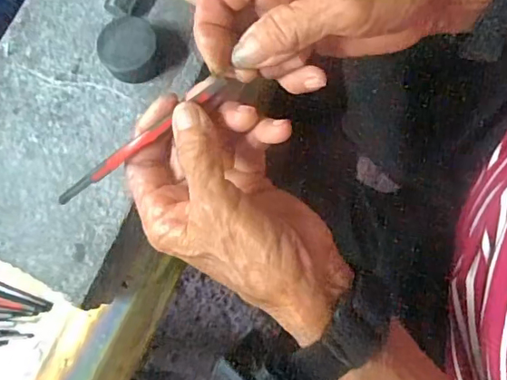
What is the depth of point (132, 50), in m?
0.32
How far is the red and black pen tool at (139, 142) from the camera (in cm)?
25.4
